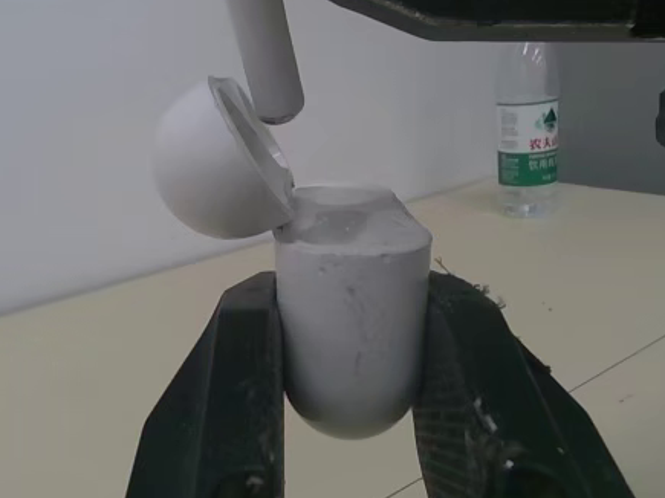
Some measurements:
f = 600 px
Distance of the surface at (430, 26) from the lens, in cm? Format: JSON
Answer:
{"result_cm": 7.9}
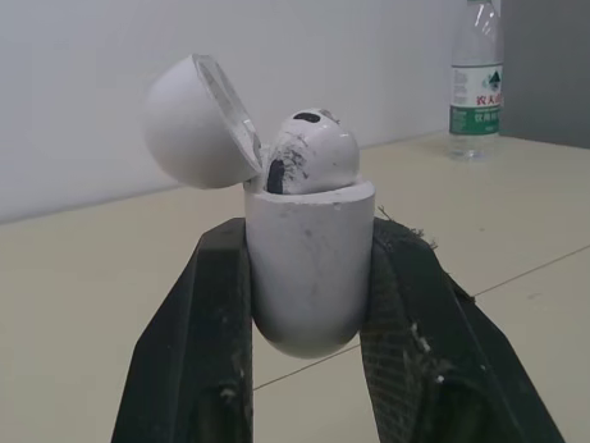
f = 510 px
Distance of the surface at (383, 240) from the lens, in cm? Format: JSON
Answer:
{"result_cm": 8.0}
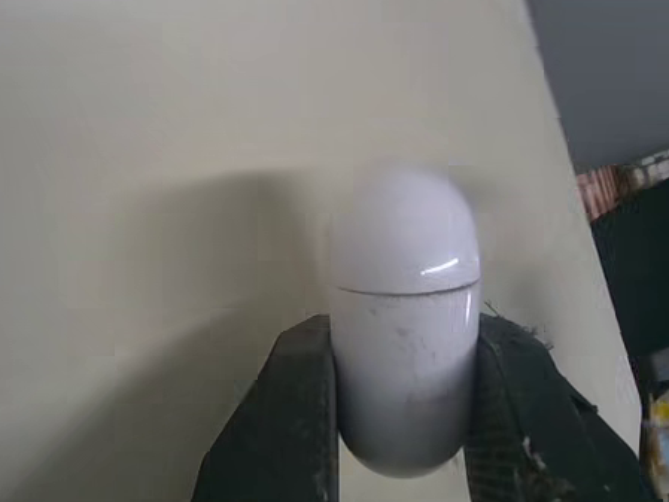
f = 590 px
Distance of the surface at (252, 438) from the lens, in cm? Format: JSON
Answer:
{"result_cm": 6.4}
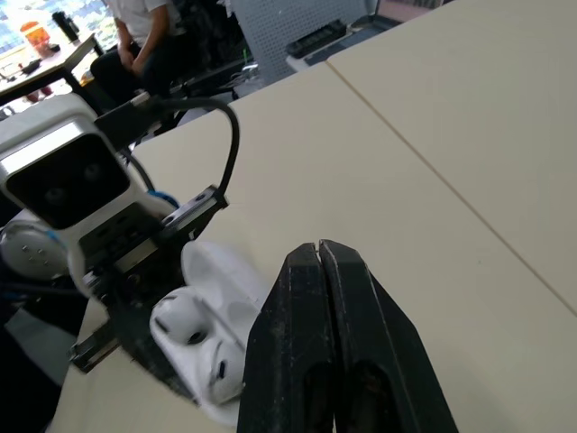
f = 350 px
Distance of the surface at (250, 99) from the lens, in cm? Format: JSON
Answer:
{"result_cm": 64.4}
